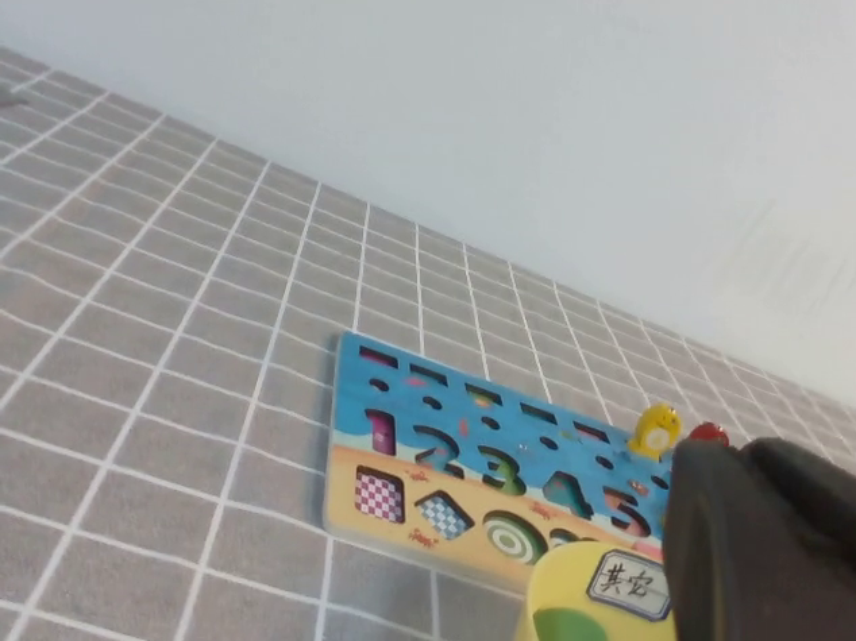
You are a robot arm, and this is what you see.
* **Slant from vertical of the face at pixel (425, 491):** 87 deg
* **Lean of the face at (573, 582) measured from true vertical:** 13 deg
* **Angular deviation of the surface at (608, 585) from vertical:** 10 deg
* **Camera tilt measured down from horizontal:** 23 deg
